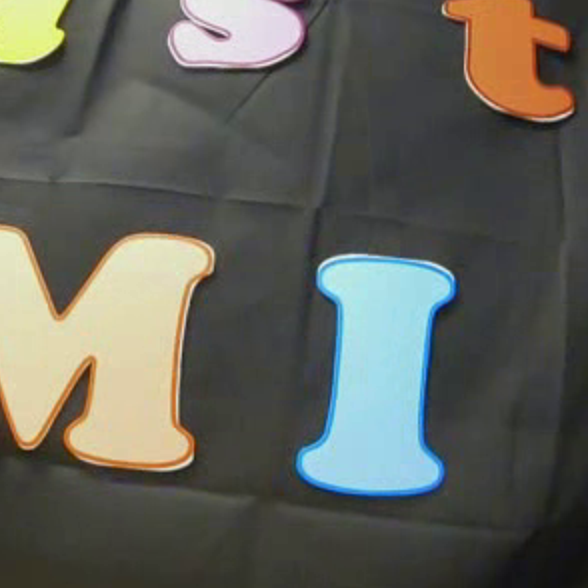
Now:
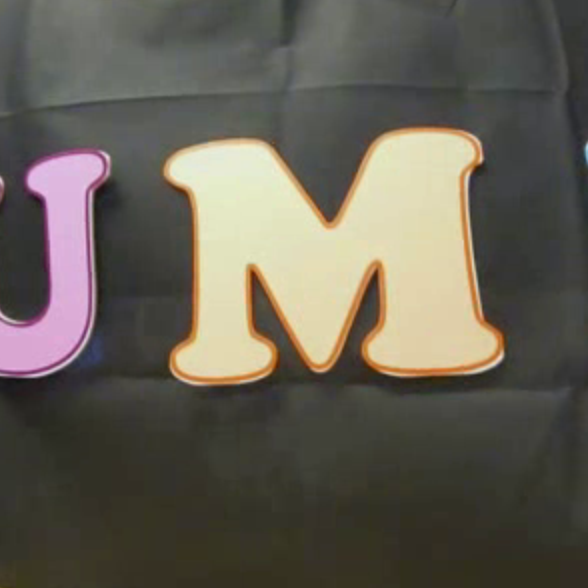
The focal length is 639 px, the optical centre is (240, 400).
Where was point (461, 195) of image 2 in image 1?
[182, 303]
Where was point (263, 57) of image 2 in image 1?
[48, 145]
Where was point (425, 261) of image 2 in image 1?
[134, 362]
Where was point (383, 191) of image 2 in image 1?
[111, 291]
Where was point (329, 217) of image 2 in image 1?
[59, 309]
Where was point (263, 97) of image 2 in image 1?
[35, 185]
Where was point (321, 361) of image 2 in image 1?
[28, 439]
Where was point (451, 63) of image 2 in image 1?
[213, 170]
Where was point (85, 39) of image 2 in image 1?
out of view
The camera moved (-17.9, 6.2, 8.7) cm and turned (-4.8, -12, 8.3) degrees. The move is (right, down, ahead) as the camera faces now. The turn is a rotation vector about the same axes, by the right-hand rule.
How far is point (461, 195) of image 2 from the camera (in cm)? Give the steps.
In image 1: (182, 303)
Lens distortion: too large to triangulate
Depth by eye ≈ 63.7 cm
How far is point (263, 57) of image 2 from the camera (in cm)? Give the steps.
In image 1: (48, 145)
Lens distortion: too large to triangulate
Depth by eye ≈ 67.4 cm
